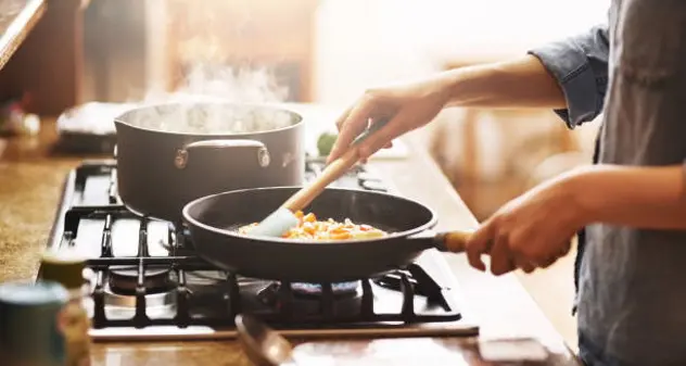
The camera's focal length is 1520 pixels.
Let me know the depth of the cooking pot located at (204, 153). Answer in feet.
In this image, the depth of the cooking pot located at (204, 153) is roughly 6.0 feet.

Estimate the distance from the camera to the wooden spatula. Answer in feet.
From the look of it, the wooden spatula is 5.9 feet from the camera.

